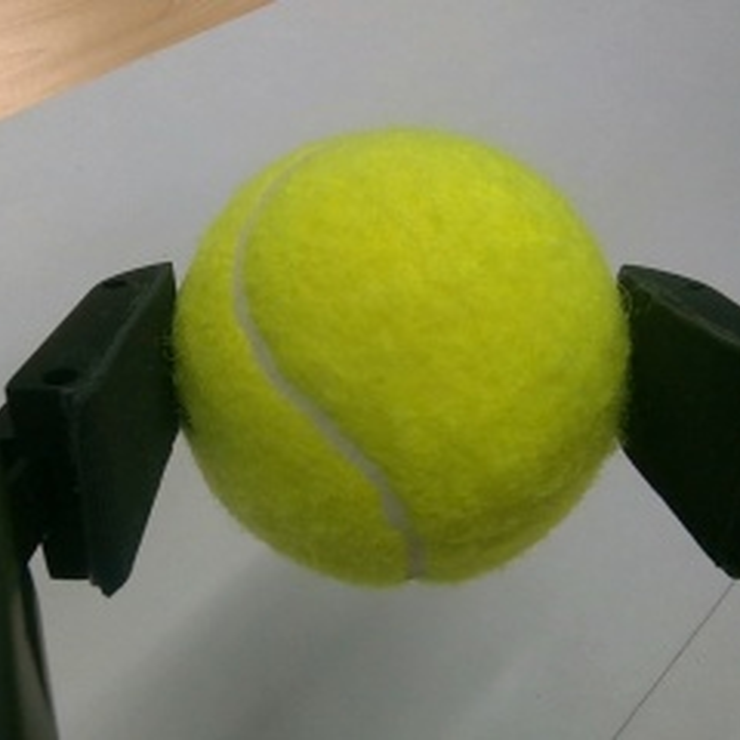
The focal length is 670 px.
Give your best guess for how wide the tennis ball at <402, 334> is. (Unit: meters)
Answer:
Just about 0.066 m.
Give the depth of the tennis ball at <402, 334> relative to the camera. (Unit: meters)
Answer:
About 0.083 m.
